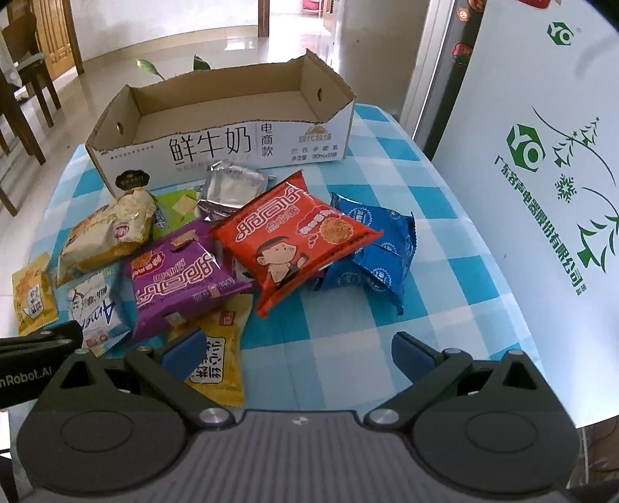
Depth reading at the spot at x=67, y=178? 31.3 cm.
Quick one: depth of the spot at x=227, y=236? 21.5 cm.
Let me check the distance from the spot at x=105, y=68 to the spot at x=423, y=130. 257.5 cm.
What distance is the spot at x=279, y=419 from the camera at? 5.5 cm.
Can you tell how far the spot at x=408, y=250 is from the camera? 23.0 cm.
